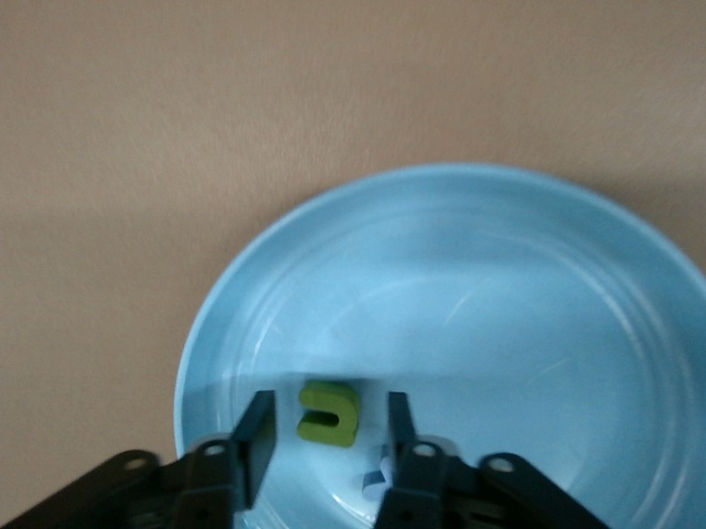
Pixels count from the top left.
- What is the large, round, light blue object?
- It looks like a plate or shallow dish.
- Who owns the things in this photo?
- I can't tell from the photo who owns them.
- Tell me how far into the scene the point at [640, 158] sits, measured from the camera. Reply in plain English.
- 15.0cm or so.
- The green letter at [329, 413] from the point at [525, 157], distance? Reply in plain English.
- ~12.5cm
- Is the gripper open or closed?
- The gripper is open.
